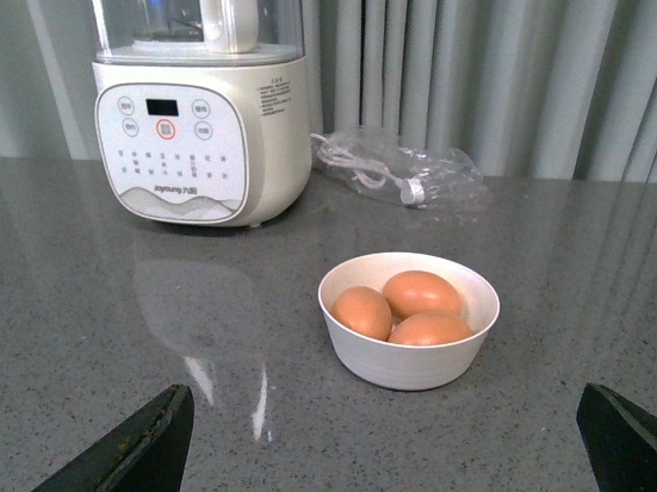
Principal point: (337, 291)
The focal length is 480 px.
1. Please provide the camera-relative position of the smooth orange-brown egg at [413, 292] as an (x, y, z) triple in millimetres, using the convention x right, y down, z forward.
(52, 0, 333)
